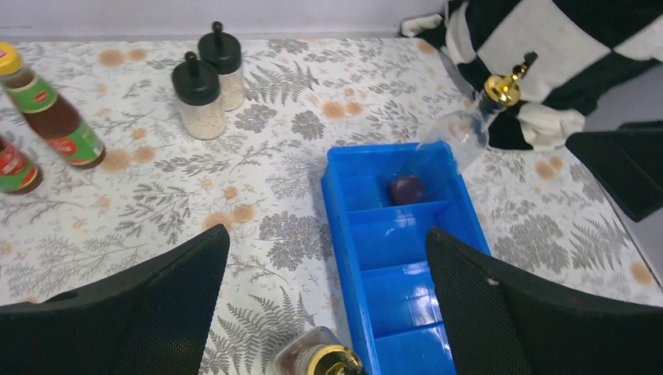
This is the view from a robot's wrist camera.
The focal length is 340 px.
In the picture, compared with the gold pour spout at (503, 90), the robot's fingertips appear lower.
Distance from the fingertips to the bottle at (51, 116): 0.409 m.
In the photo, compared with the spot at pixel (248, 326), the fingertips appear higher.
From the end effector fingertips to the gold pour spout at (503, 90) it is 0.264 m.
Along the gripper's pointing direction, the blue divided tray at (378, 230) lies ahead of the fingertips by 0.208 m.
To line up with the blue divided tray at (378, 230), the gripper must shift right.
